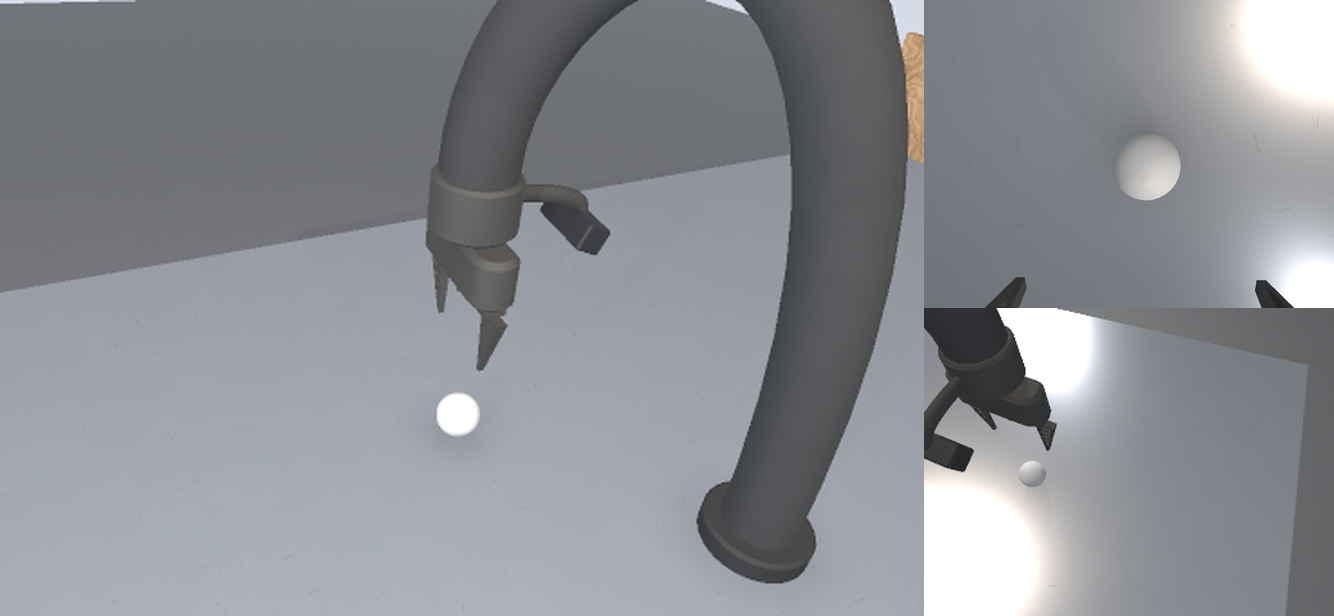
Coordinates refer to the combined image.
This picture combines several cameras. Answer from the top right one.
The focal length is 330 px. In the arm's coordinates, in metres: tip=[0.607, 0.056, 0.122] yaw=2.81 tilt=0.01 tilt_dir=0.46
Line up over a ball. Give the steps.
Ball: at (1146, 165)
Where the gripper would land: (1140, 189)
Offset right in the picture ≈ 0.002 m
Offset up in the picture ≈ 0.013 m
Picture right, in the arm's axes = (cos(yaw), sin(yaw)) = (cos(2.81), sin(2.81)) = (-0.946, 0.326)
Picture up, in the arm's axes = (-sin(yaw), cos(yaw)) = (-0.326, -0.946)
Move = offset right × picture right + offset up × picture up = 0.002 × (-0.946, 0.326) + 0.013 × (-0.326, -0.946) = (-0.006, -0.012) m
New position = tip + move = (0.607, 0.056) + (-0.006, -0.012) = (0.601, 0.044) m
Length of the move = √((-0.006)² + (-0.012)²) = 0.013 m
Lined up already (within 0.02 m)? 0.013 < 0.02, so yes
